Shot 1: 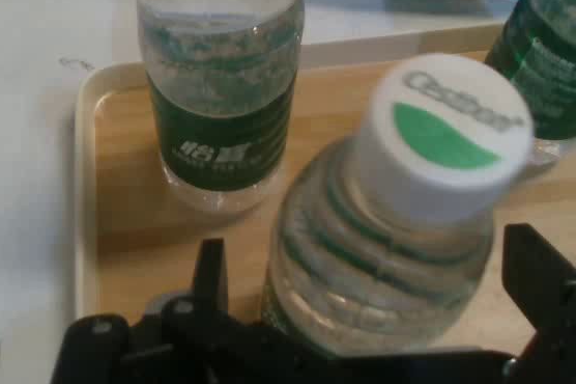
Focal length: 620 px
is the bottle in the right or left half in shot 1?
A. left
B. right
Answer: B
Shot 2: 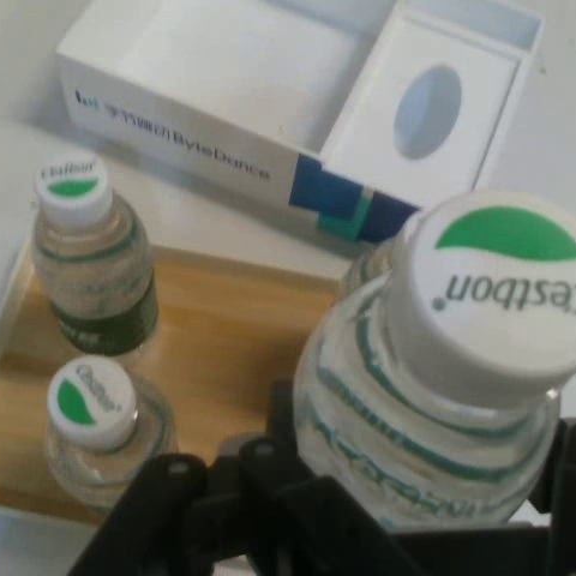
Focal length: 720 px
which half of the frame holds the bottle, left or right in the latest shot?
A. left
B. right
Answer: A
